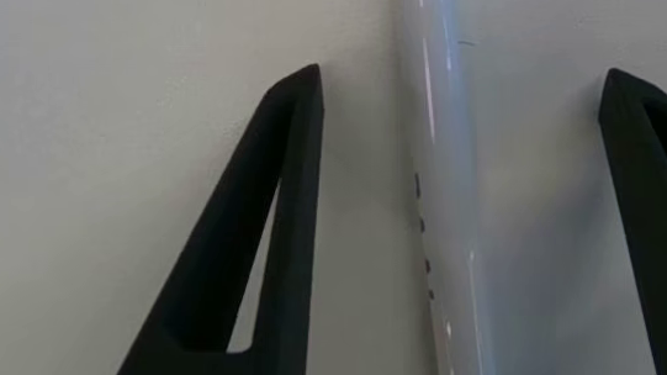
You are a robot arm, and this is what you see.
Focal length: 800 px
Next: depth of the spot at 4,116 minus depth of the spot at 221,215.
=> The spot at 4,116 is 4.4 centimetres farther back.
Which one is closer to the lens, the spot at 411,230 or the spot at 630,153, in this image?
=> It looks like the spot at 630,153 is nearer.
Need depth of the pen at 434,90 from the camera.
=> Its depth is about 14.3 centimetres.
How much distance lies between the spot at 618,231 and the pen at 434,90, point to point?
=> About 4.6 centimetres.
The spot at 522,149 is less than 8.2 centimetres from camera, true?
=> no
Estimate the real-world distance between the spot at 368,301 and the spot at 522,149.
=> Around 4.3 centimetres, point to point.
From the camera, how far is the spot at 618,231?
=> 15.0 centimetres.
